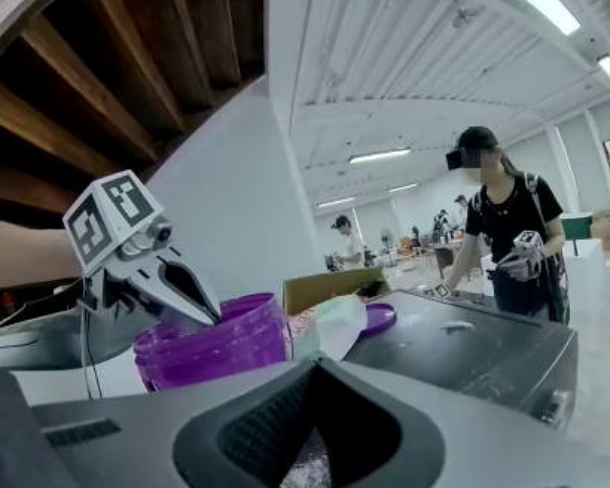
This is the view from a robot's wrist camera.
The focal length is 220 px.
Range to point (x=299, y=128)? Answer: Approx. 257 cm
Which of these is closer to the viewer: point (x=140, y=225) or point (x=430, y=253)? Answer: Point (x=140, y=225)
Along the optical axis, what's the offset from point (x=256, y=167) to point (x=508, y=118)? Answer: Approx. 144 cm
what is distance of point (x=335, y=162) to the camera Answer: Approx. 384 cm
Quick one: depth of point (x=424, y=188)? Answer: Approx. 417 cm
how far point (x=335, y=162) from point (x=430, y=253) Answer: Approx. 257 cm
